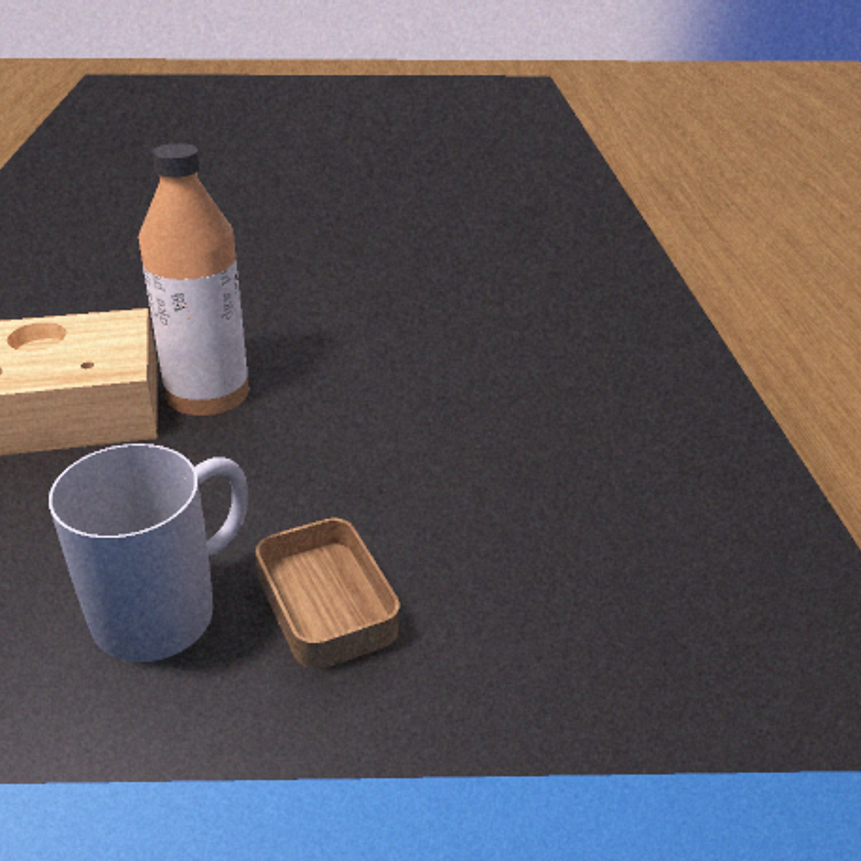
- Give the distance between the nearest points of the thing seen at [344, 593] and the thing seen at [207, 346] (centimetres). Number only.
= 17
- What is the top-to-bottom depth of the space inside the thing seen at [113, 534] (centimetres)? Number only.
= 10
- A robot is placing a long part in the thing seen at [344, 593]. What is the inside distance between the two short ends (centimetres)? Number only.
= 9
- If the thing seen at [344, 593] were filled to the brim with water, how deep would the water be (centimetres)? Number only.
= 2
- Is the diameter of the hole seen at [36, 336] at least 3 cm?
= yep
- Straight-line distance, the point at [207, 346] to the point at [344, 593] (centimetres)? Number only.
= 23
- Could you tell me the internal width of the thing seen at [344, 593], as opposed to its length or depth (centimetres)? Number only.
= 6
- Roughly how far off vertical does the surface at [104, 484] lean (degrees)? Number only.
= 0
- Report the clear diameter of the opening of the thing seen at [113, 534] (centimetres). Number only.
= 7
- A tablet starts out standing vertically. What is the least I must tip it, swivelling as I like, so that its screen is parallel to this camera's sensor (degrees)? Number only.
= 36
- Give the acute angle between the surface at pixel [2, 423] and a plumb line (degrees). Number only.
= 0
